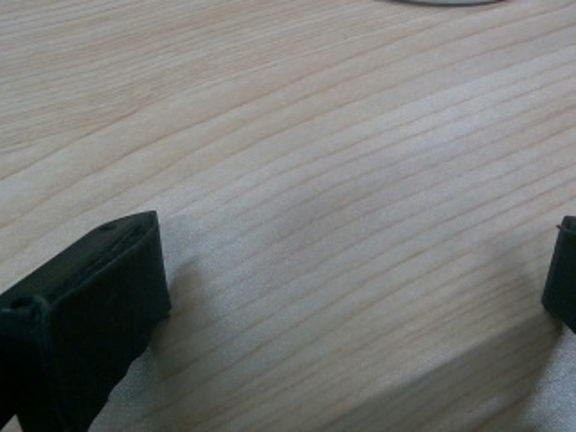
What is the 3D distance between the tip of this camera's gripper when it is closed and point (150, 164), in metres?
0.062

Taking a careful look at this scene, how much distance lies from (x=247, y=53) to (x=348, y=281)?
0.084m

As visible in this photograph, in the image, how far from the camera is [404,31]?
0.132 metres

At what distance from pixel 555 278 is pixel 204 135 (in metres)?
0.098

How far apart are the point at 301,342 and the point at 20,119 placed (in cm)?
10.9

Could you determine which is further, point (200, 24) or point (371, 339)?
point (200, 24)

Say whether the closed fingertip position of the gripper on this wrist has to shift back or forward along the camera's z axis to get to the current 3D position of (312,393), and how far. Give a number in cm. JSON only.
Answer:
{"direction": "back", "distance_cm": 2.5}

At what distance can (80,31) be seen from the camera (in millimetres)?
141

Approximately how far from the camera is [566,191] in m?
0.103

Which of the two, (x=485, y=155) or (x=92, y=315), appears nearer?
(x=92, y=315)

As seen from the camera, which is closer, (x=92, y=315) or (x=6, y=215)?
(x=92, y=315)

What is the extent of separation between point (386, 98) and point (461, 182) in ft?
0.118

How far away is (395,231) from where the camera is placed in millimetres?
102

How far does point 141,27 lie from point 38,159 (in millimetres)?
57

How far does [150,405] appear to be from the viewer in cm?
8.9

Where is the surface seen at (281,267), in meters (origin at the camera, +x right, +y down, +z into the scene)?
(-0.001, 0.013, 0.100)

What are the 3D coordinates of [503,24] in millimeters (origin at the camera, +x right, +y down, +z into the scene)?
(76, -68, 131)

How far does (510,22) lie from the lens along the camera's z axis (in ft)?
0.430

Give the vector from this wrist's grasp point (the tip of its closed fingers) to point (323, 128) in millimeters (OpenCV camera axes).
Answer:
(-8, -34, 5)

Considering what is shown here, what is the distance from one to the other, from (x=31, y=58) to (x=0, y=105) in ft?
0.066

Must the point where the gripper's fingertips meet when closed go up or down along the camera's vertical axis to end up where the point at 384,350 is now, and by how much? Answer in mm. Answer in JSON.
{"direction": "down", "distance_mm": 24}

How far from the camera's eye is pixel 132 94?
12.7 cm

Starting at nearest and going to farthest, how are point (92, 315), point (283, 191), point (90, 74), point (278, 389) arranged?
point (92, 315)
point (278, 389)
point (283, 191)
point (90, 74)

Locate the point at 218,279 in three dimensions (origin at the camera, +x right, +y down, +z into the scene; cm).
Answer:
(-1.7, 1.6, 10.0)

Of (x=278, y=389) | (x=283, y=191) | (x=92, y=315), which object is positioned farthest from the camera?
(x=283, y=191)

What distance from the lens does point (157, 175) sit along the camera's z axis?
114 millimetres

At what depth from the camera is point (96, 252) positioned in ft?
0.224
